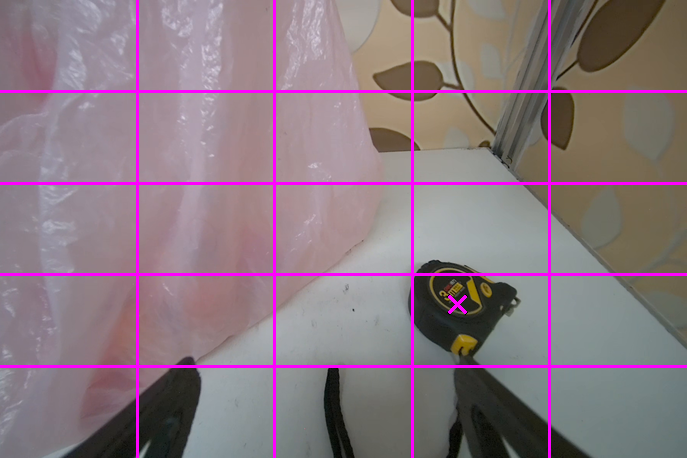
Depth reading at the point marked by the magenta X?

18.2 cm

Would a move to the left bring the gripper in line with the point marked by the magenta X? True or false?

False

